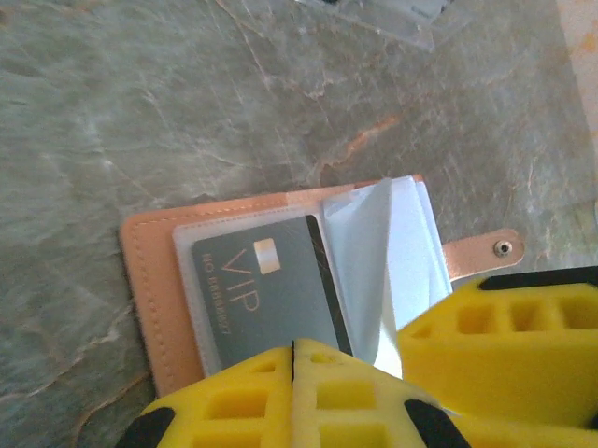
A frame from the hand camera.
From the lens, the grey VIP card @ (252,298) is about 123 mm away.
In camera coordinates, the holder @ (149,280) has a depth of 105 mm.
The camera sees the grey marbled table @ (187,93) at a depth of 124 mm.
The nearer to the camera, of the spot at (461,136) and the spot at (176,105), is the spot at (176,105).
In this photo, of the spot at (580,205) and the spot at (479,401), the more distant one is the spot at (580,205).
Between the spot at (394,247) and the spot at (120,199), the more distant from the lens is the spot at (394,247).
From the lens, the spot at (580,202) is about 440 mm away.
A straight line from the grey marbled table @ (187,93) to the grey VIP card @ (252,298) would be 73 mm long.
